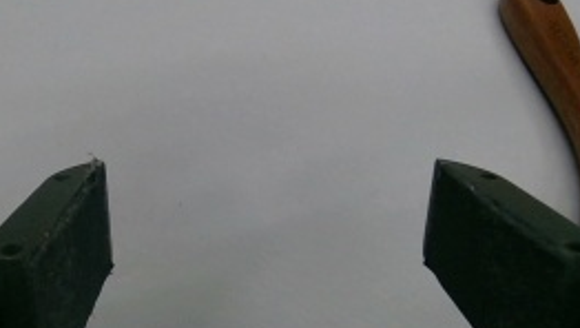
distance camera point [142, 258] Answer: ~141 mm
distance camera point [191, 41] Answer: ~194 mm
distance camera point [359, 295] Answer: ~149 mm
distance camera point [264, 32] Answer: ~203 mm
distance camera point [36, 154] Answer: ~153 mm
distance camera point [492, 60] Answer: ~216 mm
